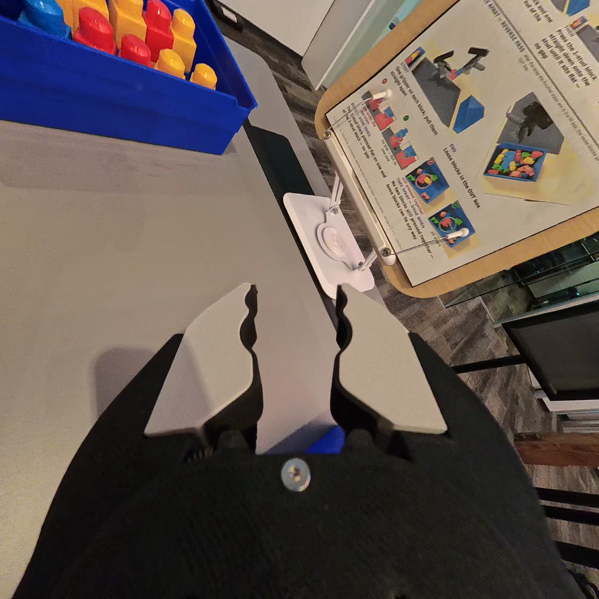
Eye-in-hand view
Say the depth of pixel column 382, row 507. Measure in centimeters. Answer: 4.6 cm
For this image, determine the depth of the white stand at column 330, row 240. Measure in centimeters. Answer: 49.0 cm
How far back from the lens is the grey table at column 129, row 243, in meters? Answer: 0.278 m
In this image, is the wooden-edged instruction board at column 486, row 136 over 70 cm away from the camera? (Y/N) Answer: N
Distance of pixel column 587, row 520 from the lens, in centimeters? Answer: 115.3 cm
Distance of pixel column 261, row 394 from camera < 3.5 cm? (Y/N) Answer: N
